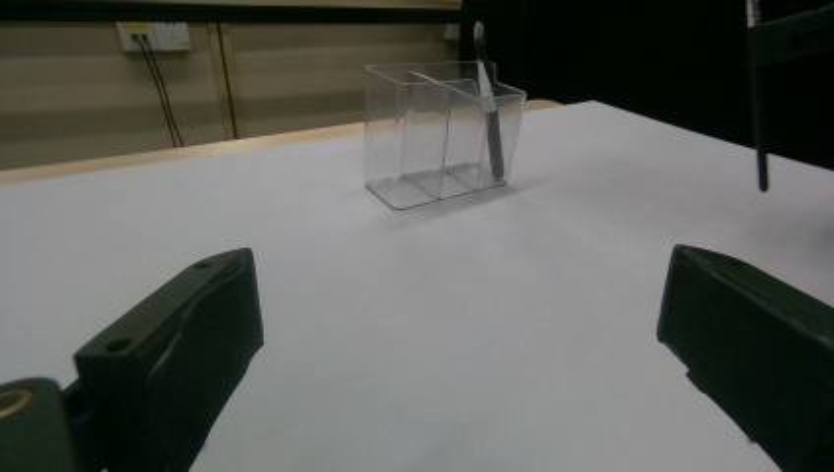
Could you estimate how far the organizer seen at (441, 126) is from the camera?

324 mm

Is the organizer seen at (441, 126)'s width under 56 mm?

no

